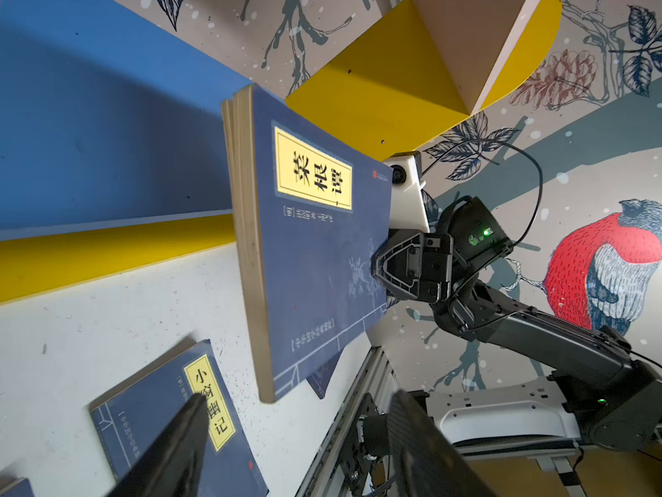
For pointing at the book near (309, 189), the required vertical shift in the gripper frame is up.
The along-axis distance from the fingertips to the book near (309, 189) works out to 9.7 cm.
